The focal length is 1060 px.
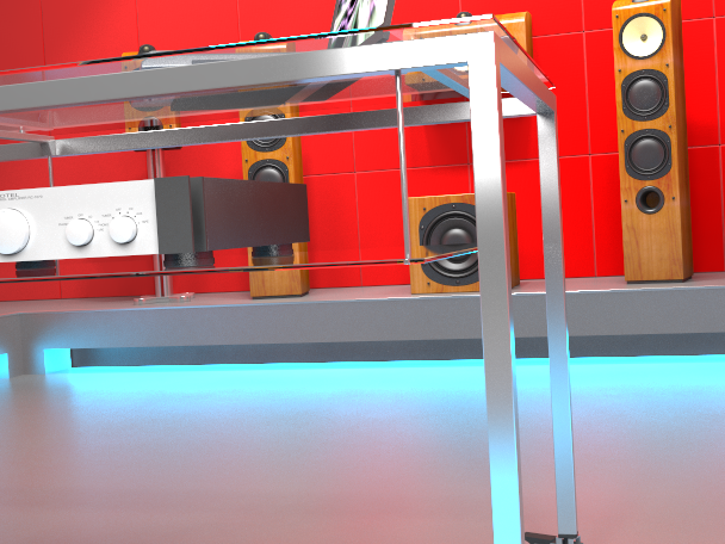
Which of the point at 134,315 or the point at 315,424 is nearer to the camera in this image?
the point at 315,424

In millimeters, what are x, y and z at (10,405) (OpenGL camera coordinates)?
(-1149, -433, -3421)

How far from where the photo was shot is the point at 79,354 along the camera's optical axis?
4.36m

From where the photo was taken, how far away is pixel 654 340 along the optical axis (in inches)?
147

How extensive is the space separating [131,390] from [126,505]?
1.59 m

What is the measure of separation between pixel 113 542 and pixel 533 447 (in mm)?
983

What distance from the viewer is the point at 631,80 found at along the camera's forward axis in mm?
3772

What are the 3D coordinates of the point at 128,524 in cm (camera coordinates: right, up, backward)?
(-42, -46, -190)

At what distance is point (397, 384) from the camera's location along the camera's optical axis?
340 centimetres

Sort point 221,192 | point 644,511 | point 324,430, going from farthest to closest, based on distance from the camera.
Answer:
point 324,430 > point 644,511 > point 221,192

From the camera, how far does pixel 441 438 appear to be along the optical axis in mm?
2517

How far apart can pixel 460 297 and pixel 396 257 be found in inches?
106

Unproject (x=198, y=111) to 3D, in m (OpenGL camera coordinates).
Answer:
(-0.23, 0.22, -1.47)

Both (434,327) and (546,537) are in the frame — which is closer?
(546,537)

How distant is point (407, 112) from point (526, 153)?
300cm

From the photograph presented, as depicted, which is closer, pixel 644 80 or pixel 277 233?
pixel 277 233

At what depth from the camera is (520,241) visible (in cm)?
443

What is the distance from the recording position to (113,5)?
4879mm

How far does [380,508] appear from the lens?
6.30 ft

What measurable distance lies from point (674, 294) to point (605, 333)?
0.85ft

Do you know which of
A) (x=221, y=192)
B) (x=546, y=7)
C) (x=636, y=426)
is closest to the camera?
(x=221, y=192)

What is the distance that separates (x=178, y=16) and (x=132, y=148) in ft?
11.1

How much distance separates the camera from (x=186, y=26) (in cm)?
479
